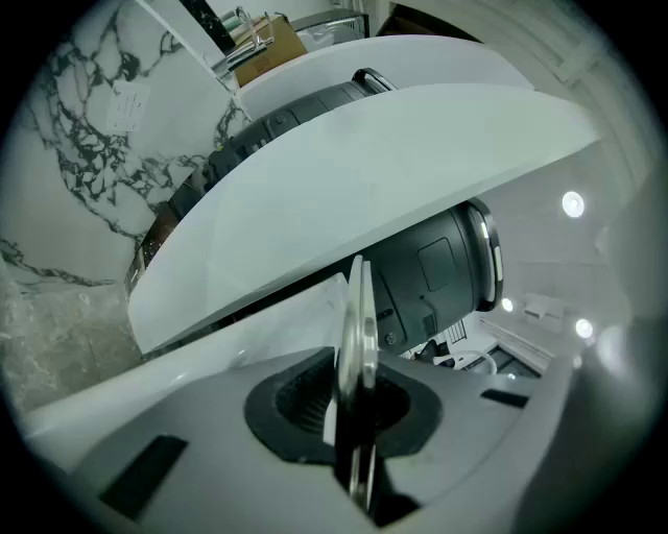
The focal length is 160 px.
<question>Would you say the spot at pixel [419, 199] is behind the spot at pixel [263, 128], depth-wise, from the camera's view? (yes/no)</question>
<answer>No.</answer>
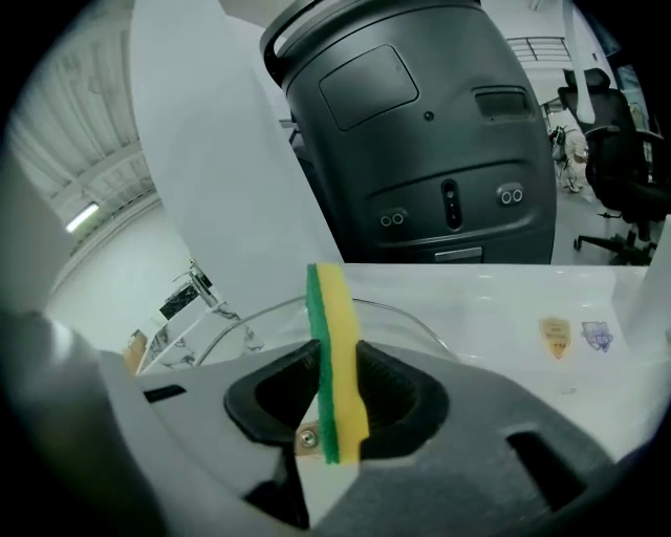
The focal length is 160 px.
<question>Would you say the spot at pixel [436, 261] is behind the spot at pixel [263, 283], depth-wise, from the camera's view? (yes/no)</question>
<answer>Yes.</answer>
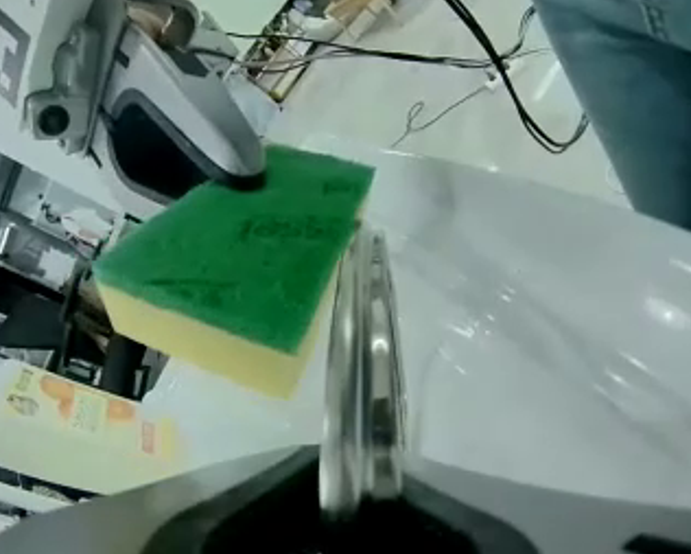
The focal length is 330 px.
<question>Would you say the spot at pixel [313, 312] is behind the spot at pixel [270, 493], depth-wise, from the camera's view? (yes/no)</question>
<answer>Yes.</answer>
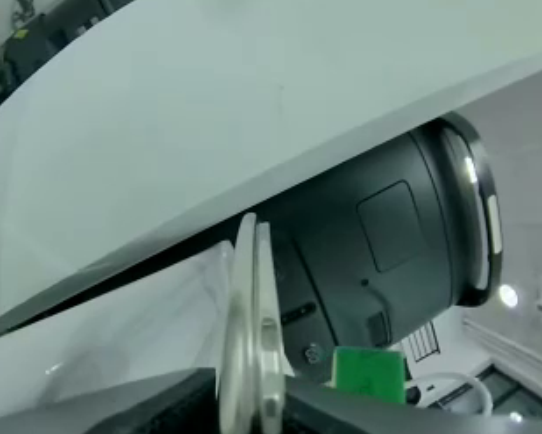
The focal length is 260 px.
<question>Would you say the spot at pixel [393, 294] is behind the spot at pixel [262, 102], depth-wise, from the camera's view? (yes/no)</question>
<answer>Yes.</answer>
